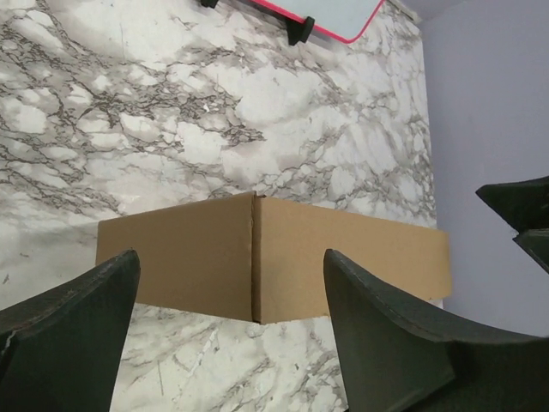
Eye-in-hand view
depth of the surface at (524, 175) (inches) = 30.7
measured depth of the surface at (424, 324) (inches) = 3.0
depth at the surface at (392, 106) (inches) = 28.9
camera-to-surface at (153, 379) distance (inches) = 12.6
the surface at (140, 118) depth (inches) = 13.0
